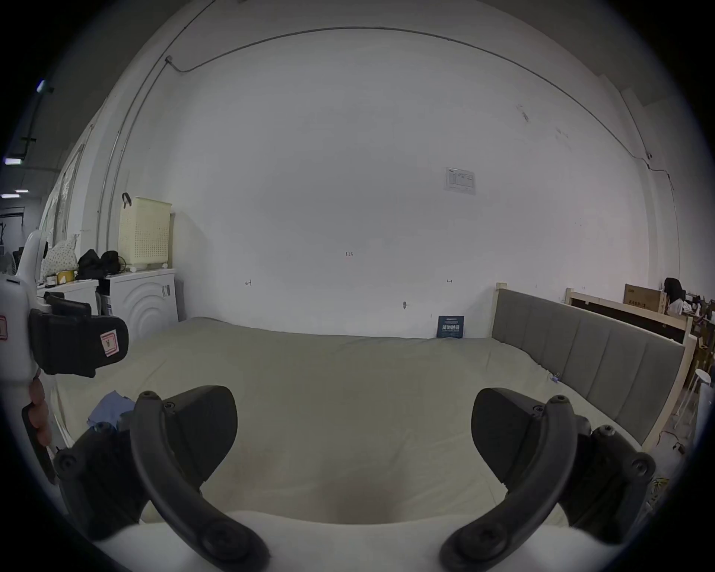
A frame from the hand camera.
**Question:** Depth reading at the spot at (487, 133)?
**Answer:** About 106.3 cm

**Question:** Is the spot at (512, 344) less than 40 cm away from where the picture was taken?
**Answer:** No

**Question:** The spot at (222, 257) is how far from the camera?
**Answer:** About 121.7 cm

**Question:** How far away does the spot at (505, 301) sit from the point where this was shot?
**Answer:** About 103.1 cm

